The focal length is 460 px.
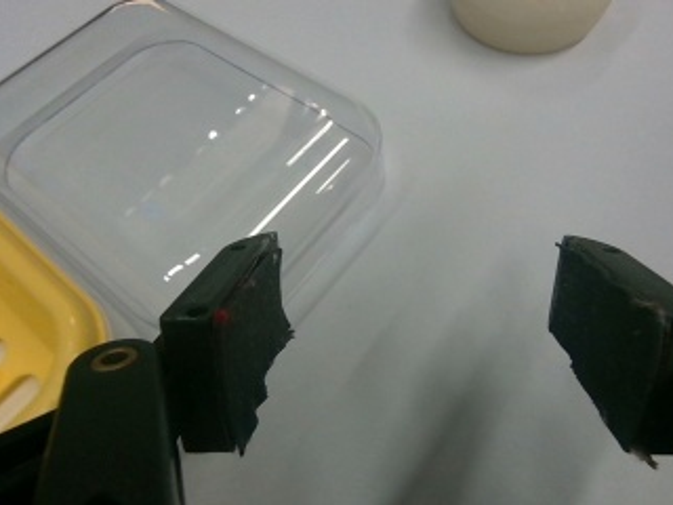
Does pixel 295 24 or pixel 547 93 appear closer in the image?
pixel 547 93

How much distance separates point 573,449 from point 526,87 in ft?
0.43

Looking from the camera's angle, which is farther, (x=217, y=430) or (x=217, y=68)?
(x=217, y=68)

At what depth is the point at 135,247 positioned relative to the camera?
162mm

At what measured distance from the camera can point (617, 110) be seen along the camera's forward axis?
0.527 ft

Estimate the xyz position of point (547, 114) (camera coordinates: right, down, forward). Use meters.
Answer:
(0.079, -0.052, 0.164)

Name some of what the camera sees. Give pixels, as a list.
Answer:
- clear square plastic lid (184, 158)

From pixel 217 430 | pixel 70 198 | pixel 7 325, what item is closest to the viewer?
pixel 217 430

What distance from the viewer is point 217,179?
0.558 feet

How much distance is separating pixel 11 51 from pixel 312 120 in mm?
150

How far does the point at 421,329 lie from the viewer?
13.6cm

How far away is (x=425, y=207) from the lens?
154mm

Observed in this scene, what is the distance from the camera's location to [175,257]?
158mm

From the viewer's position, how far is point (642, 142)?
0.15 metres

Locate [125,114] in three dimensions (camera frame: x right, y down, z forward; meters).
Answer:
(-0.085, -0.056, 0.191)

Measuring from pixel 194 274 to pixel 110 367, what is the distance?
8.7 cm

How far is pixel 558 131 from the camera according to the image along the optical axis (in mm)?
160

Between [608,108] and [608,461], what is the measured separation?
0.404 feet
